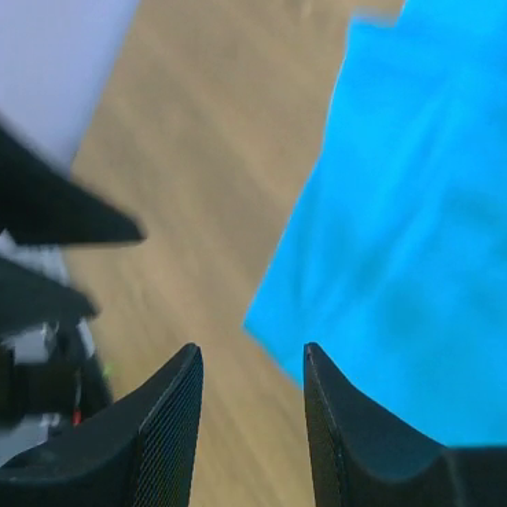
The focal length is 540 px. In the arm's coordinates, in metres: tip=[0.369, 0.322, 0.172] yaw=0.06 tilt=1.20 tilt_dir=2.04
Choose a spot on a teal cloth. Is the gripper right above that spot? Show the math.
Teal cloth: at (492, 256)
Spot straight below the gripper: (497, 356)
Offset right in the image: about 0.001 m
Offset up in the image: about 0.049 m
Image right, in the arm's axes = (cos(yaw), sin(yaw)) = (cos(0.06), sin(0.06)) = (0.998, 0.060)
Image up, in the arm's axes = (-sin(yaw), cos(yaw)) = (-0.060, 0.998)
Move = offset right * image right + offset up * image up = 0.001 * (0.998, 0.060) + 0.049 * (-0.060, 0.998) = (-0.002, 0.049) m
New position = tip + move = (0.369, 0.322) + (-0.002, 0.049) = (0.367, 0.371) m
Length of the move = sqrt((-0.002)^2 + 0.049^2) = 0.049 m
Lined up (within 0.02 m)? 0.049 >= 0.02, so no
